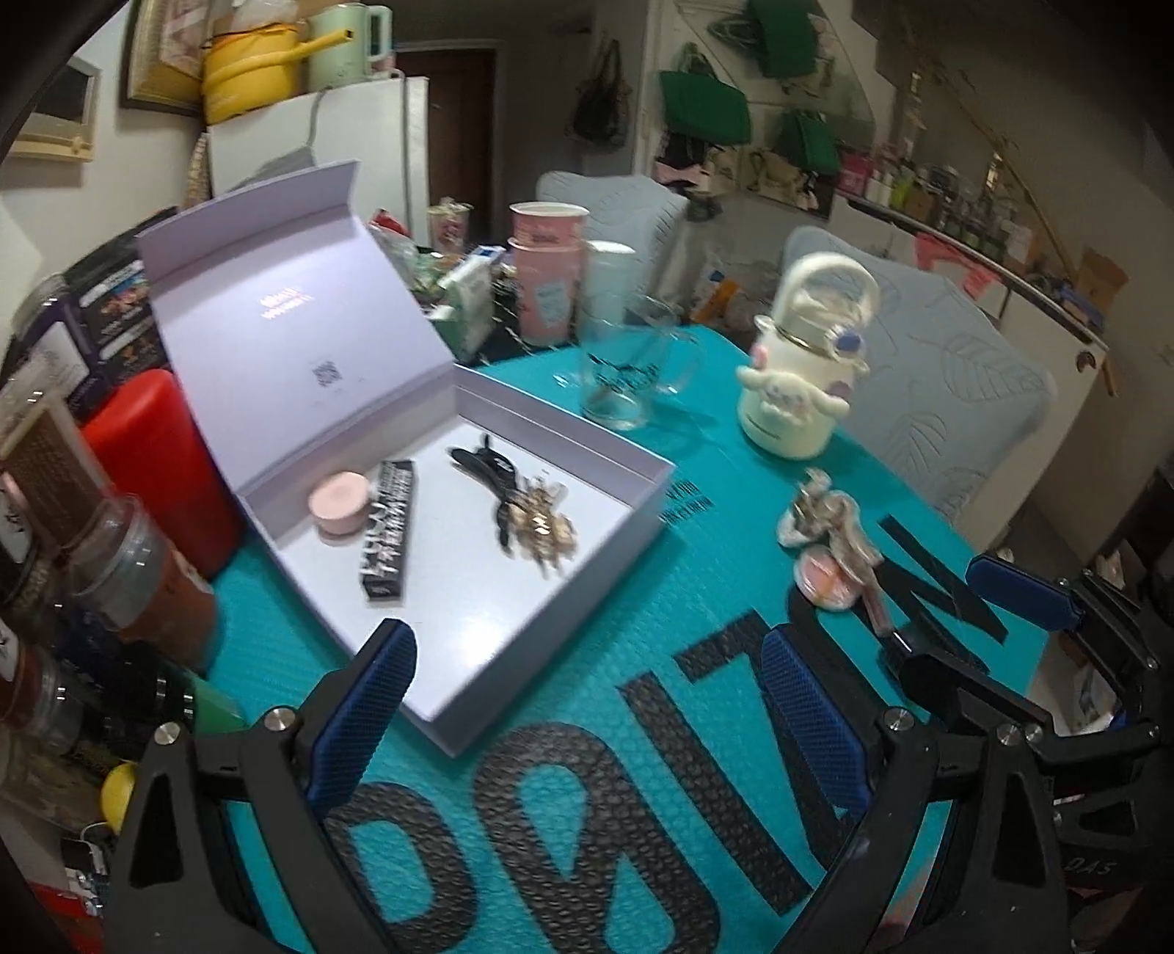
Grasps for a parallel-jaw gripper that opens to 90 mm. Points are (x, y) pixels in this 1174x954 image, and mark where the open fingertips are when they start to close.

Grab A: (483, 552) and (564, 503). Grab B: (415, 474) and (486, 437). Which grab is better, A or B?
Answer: A

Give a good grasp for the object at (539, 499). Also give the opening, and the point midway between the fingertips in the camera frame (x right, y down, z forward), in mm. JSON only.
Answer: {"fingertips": [[463, 534], [546, 477]], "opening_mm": 82, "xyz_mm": [-57, 6, 327]}

